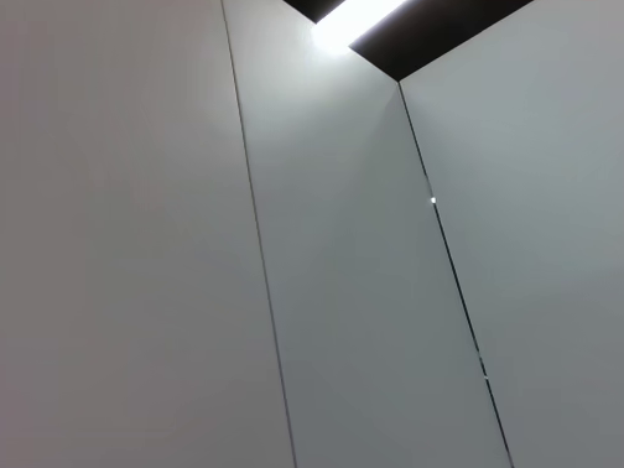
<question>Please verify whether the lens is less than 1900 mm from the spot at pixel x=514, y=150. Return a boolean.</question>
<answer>true</answer>
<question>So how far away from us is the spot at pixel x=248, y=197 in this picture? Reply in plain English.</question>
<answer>That's 772 mm.</answer>
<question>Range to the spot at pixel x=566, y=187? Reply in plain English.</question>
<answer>That's 1061 mm.</answer>
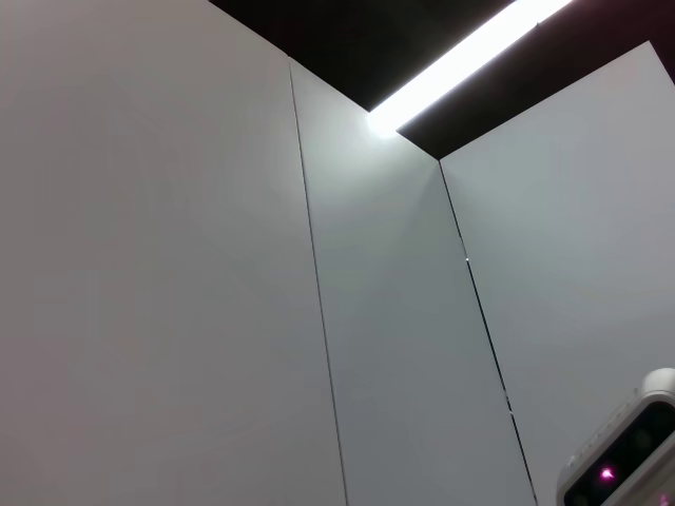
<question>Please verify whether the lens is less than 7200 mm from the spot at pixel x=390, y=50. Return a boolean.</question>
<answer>true</answer>
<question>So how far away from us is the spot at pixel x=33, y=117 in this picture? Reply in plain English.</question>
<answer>That's 552 mm.</answer>
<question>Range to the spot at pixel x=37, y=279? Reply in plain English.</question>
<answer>That's 486 mm.</answer>
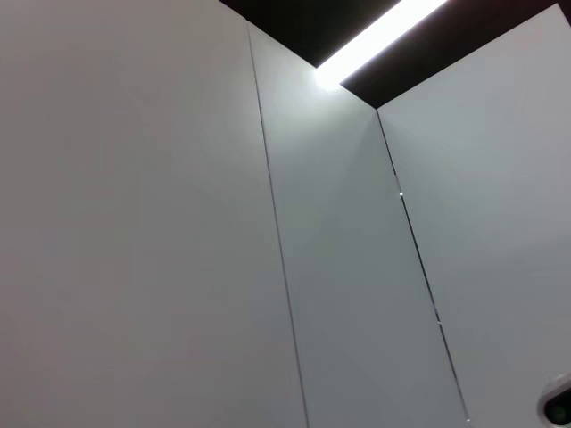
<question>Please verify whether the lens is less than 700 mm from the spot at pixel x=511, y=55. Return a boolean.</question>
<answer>false</answer>
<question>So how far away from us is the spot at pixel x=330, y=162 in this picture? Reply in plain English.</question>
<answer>That's 1002 mm.</answer>
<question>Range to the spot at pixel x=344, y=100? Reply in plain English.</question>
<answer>That's 1202 mm.</answer>
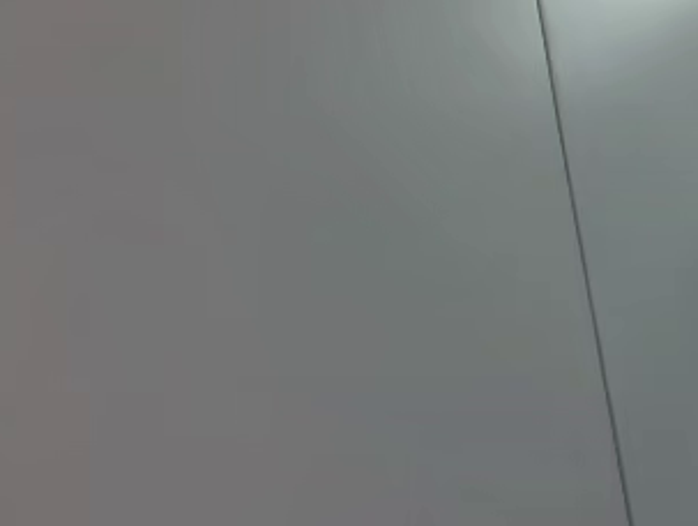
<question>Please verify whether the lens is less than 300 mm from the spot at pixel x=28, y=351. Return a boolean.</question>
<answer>false</answer>
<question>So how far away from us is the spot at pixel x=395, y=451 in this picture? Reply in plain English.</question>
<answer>That's 604 mm.</answer>
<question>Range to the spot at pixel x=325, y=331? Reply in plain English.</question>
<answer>That's 608 mm.</answer>
